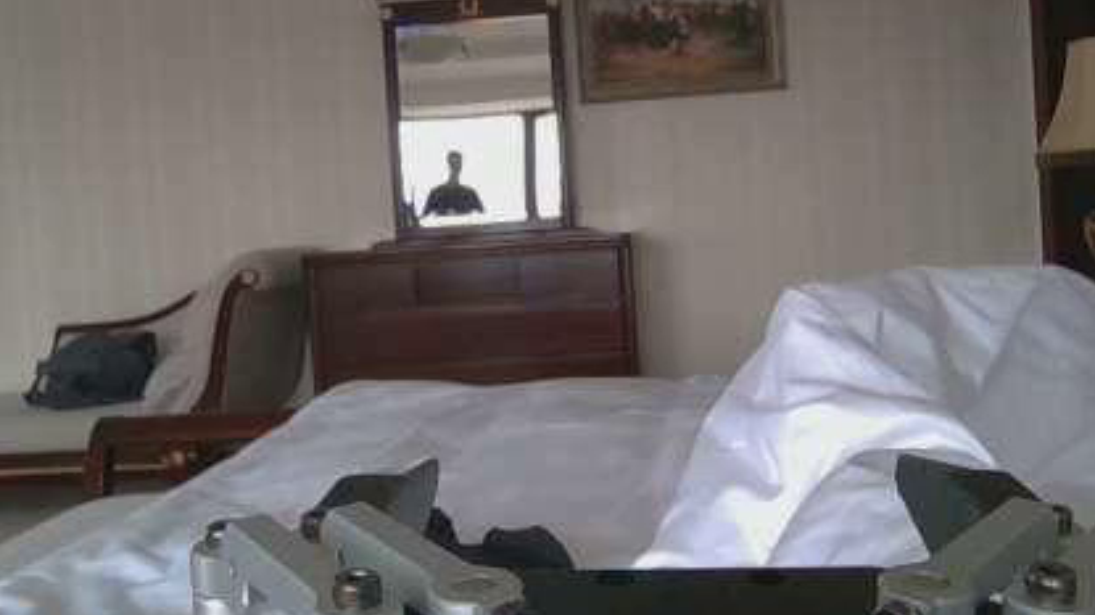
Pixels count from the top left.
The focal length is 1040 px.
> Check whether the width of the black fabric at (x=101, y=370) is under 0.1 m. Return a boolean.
False
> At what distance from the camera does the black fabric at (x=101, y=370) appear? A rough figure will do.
Roughly 3.6 m.
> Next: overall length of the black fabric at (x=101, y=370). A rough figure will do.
Roughly 0.4 m.
